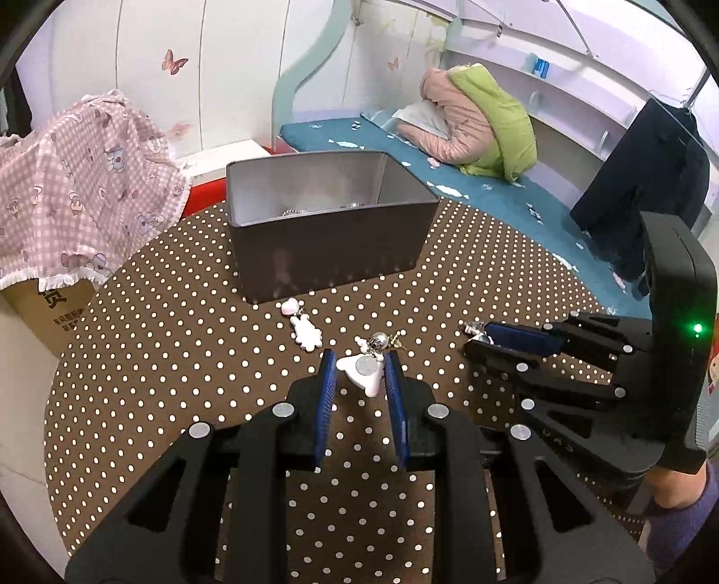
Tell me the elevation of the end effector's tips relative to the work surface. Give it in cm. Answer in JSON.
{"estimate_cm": 3.6}

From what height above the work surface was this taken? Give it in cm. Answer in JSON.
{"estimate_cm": 15.5}

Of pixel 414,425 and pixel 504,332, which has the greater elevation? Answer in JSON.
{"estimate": "pixel 414,425"}

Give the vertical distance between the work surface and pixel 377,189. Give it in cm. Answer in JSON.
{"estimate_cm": 2.9}

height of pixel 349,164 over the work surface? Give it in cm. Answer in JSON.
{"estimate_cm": 5.6}

